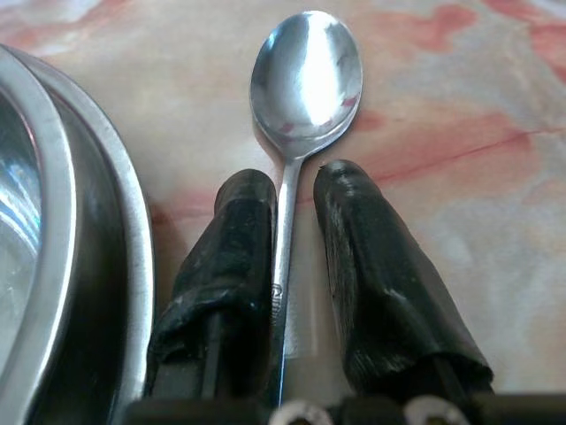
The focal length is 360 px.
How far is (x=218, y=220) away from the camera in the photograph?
78mm

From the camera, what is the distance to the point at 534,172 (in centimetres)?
11.4

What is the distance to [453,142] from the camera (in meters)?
0.120

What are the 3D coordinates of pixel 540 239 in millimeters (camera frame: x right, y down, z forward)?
(74, 9, 101)

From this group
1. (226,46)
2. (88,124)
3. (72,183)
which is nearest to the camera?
(72,183)

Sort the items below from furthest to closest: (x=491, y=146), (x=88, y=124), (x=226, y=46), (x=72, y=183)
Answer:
(x=226, y=46)
(x=491, y=146)
(x=88, y=124)
(x=72, y=183)

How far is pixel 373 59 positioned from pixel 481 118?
0.046 meters

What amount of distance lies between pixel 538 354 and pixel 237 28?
15.4 cm

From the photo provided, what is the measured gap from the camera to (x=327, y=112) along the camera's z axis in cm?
13.0

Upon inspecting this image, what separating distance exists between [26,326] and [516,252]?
0.115m

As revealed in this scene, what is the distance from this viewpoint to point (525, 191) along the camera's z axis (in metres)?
0.110

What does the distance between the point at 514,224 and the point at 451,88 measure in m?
0.058

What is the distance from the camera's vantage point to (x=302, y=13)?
0.141 m

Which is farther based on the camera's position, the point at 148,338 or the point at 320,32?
the point at 320,32

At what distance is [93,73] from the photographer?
0.482ft

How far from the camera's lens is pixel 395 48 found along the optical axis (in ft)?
0.475

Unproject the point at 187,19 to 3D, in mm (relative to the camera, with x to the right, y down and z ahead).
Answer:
(-42, -85, 160)

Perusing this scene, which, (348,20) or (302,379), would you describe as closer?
(302,379)

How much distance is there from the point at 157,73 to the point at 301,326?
0.114 m

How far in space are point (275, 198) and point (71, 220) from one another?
5.5 cm

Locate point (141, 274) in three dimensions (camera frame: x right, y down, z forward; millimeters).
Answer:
(-29, 14, 74)

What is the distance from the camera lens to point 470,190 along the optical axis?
11.0 cm

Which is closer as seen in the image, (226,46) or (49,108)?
(49,108)
